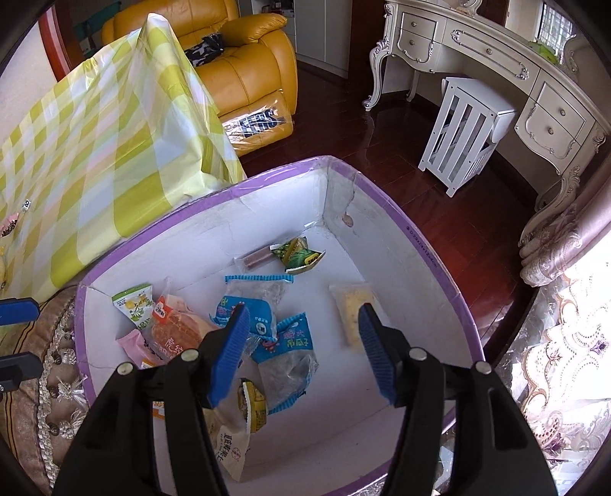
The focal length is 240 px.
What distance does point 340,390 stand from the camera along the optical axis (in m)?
0.215

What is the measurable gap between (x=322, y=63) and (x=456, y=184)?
1.557 meters

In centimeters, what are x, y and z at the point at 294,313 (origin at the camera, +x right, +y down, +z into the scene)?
(-1.1, 6.9, 25.6)

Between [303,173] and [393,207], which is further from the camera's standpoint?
[303,173]

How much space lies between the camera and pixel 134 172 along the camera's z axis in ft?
0.600

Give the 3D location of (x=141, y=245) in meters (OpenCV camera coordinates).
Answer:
(-0.154, -0.006, 0.184)

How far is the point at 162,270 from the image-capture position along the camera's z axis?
0.746 feet

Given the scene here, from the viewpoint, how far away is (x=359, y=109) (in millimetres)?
1247

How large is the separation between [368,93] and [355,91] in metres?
0.125

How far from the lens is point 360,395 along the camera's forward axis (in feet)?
0.690

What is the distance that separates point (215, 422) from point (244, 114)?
0.973 m

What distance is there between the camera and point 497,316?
0.666m

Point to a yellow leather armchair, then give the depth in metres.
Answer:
[244,65], 0.696 metres

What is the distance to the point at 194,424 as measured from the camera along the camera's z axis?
45mm

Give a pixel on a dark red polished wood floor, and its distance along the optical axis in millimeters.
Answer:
[386,126], 1161 millimeters

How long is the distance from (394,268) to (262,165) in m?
0.927

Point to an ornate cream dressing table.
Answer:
(497, 57)

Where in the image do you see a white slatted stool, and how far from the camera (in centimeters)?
(464, 134), 66.7 centimeters

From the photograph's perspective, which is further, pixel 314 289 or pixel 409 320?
pixel 314 289

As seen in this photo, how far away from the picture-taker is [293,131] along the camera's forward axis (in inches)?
44.04

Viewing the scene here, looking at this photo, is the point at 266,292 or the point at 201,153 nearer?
the point at 201,153
